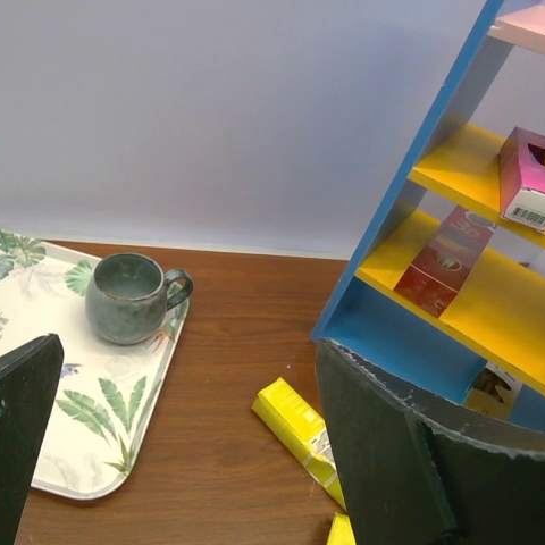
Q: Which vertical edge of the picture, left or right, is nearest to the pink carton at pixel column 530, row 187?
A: Right
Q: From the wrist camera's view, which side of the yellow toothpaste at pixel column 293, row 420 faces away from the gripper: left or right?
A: Right
